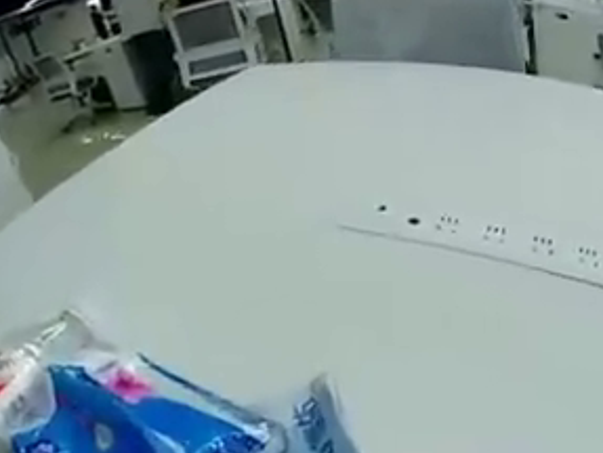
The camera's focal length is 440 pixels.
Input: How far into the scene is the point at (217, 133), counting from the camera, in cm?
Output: It's 63.4 cm away.
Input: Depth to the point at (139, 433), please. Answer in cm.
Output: The depth is 18.2 cm.
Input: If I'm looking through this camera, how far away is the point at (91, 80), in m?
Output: Maybe 4.042 m.
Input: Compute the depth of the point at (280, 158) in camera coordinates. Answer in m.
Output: 0.517 m or so.
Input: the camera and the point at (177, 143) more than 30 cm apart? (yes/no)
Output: Yes.
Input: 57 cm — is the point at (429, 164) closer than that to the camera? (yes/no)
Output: Yes.
